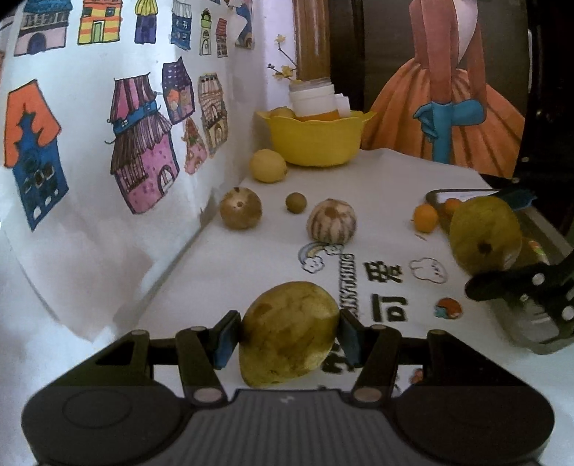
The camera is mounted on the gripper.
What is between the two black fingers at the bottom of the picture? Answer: A yellow-orange fruit is between them.
So how far away from us is the small brown fruit at pixel [295, 202] in this picture? Reply in plain English. Answer: I'd estimate 34.5 cm.
Camera distance of the lemon at pixel [268, 165]? Reply in plain English. Answer: 41.9 cm from the camera.
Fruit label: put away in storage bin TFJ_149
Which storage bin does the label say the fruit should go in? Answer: The label says it should go in storage bin TFJ_149.
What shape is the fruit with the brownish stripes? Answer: Roughly round
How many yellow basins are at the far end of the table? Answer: There is one yellow basin.
